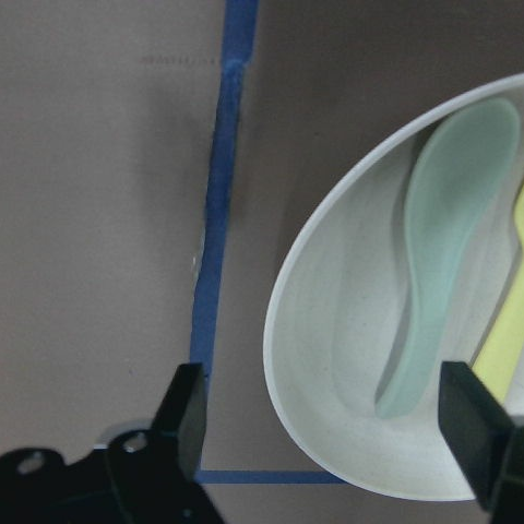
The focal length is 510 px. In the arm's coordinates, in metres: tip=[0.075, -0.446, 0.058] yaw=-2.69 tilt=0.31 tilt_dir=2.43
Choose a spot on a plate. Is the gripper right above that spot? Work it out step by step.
Plate: pixel (338, 300)
Where the gripper would land: (298, 289)
Gap right in the picture ≈ 0.018 m
Gap up in the picture ≈ -0.007 m
Picture right, in the arm's axes = (cos(yaw), sin(yaw)) = (cos(-2.69), sin(-2.69)) = (-0.900, -0.436)
Picture up, in the arm's axes = (-sin(yaw), cos(yaw)) = (0.436, -0.900)
Move = gap right × picture right + gap up × picture up = 0.018 × (-0.900, -0.436) + (-0.007) × (0.436, -0.900) = (-0.019, -0.002) m
New position = tip + move = (0.075, -0.446) + (-0.019, -0.002) = (0.056, -0.448) m
Length of the move = √((-0.019)² + (-0.002)²) = 0.019 m
Lined up (within 0.02 m)? 0.019 < 0.02, so yes
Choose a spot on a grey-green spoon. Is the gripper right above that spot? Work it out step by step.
Grey-green spoon: pixel (463, 164)
Where the gripper would land: (298, 289)
Gap right in the picture ≈ 0.063 m
Gap up in the picture ≈ 0.050 m
Picture right, in the arm's axes = (cos(yaw), sin(yaw)) = (cos(-2.69), sin(-2.69)) = (-0.900, -0.436)
Picture up, in the arm's axes = (-sin(yaw), cos(yaw)) = (0.436, -0.900)
Move = gap right × picture right + gap up × picture up = 0.063 × (-0.900, -0.436) + 0.050 × (0.436, -0.900) = (-0.035, -0.072) m
New position = tip + move = (0.075, -0.446) + (-0.035, -0.072) = (0.040, -0.518) m
Length of the move = √((-0.035)² + (-0.072)²) = 0.080 m
Lined up (within 0.02 m)? 0.080 ≥ 0.02, so no
